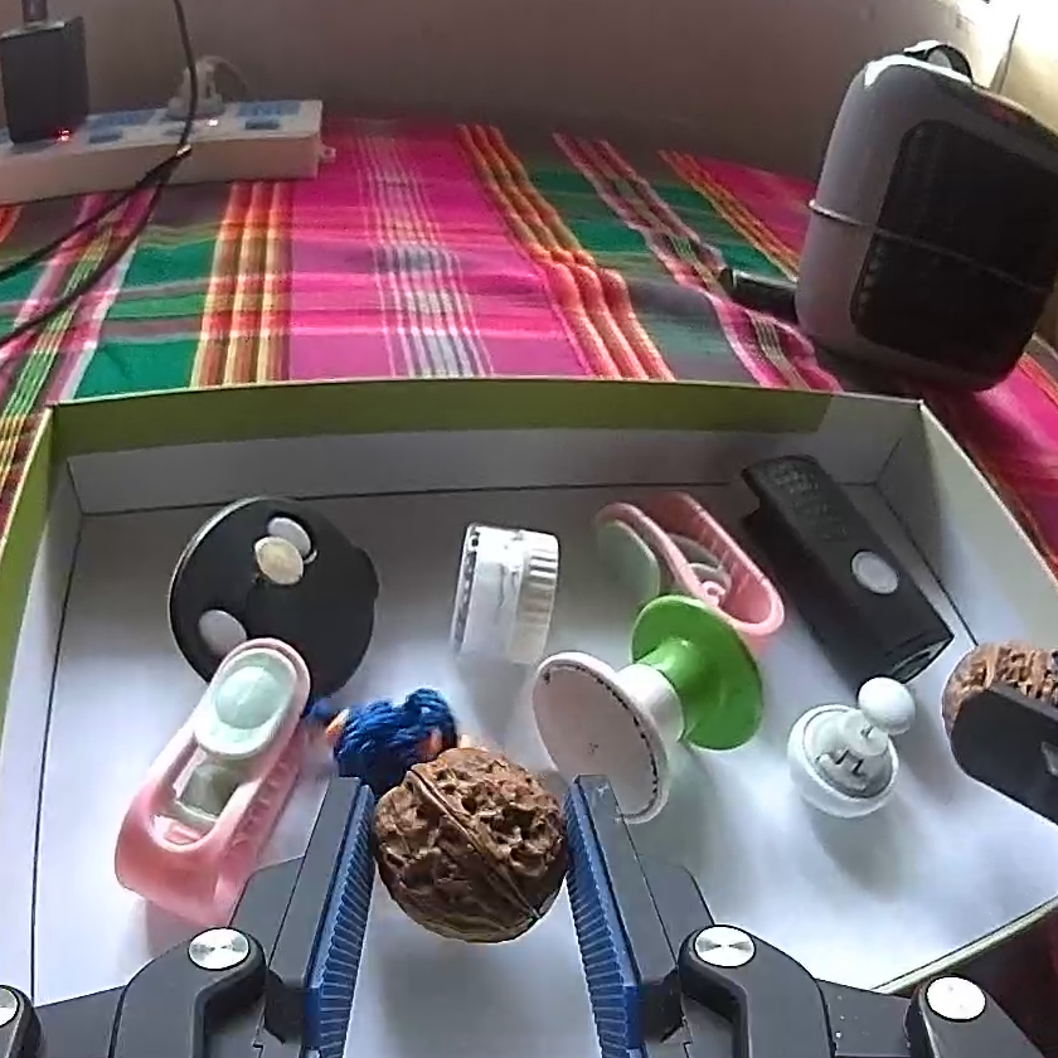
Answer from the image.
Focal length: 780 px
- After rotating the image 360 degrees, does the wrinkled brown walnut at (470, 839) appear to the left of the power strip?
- no
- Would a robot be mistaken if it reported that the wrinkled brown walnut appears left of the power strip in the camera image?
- yes
